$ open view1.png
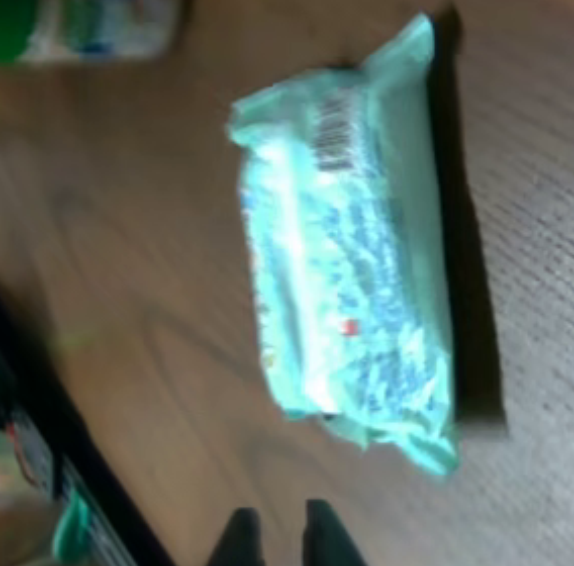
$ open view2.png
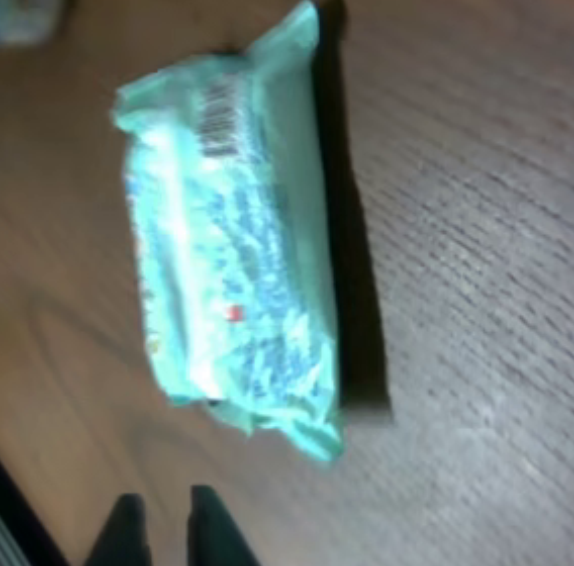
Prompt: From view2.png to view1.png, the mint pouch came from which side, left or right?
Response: left

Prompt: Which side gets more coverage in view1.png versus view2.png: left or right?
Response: left

